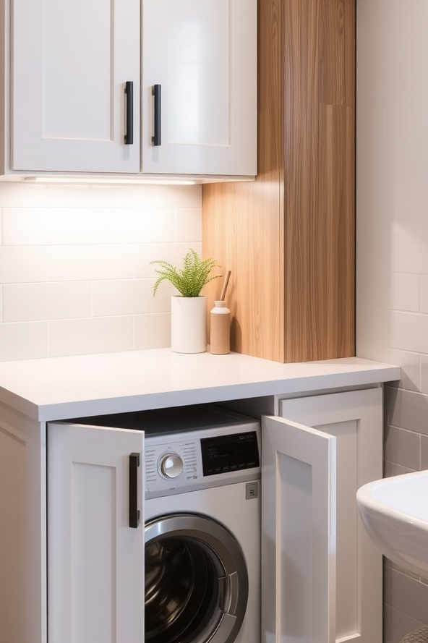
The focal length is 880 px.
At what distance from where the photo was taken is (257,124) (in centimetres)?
262

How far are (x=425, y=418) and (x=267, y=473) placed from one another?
0.49m

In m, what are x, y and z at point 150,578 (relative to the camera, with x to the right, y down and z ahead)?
(-0.17, 0.69, 2.40)

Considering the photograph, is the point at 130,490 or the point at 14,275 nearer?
the point at 130,490

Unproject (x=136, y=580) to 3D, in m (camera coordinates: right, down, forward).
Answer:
(-0.18, 0.60, 2.07)

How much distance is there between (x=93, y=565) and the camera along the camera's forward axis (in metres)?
2.08

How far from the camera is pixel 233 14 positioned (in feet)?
8.34

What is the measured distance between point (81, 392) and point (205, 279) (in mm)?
761

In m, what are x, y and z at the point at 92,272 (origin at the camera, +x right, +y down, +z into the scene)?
(-0.38, -0.15, 2.75)

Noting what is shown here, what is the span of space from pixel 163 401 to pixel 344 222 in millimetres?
884

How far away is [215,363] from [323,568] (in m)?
0.70

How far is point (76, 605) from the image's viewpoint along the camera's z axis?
2094 mm

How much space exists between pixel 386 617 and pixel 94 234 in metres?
1.45

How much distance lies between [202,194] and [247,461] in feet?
3.25

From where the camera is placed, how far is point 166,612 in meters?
2.39

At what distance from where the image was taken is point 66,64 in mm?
2292

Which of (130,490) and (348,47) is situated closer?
(130,490)

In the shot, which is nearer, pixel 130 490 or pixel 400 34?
pixel 130 490

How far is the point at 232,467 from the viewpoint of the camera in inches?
91.5

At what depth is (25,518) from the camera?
2.14m

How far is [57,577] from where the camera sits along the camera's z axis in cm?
208
